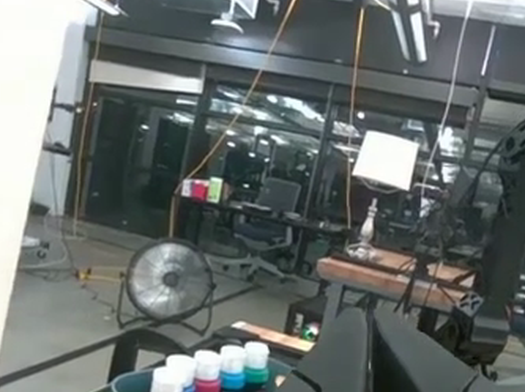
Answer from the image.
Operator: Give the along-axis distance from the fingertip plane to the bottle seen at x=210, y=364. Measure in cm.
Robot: approximately 33.0 centimeters
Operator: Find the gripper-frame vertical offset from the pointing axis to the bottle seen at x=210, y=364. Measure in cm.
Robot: 22.6 centimeters down
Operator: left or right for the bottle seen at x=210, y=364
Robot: left
